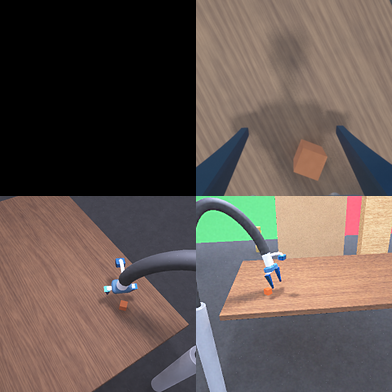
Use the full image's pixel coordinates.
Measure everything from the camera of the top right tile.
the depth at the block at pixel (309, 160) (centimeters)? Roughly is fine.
17 cm.
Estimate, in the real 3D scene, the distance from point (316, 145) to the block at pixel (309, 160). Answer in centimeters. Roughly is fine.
3 cm.
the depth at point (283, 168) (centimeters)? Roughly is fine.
20 cm.
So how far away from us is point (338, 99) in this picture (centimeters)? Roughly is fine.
20 cm.
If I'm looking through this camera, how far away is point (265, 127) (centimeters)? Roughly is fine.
20 cm.
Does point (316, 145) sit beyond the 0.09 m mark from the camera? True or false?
True.
